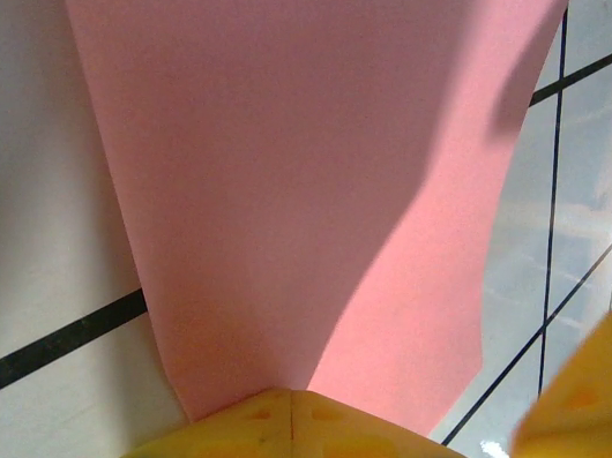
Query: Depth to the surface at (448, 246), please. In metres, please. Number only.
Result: 0.128
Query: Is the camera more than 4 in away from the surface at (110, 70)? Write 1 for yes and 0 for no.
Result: 0
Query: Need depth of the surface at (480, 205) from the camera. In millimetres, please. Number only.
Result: 137
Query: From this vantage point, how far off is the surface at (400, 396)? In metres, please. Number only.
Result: 0.126
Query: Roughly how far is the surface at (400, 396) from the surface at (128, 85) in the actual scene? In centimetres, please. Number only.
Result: 10.5
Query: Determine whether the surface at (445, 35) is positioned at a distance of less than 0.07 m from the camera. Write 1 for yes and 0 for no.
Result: 0
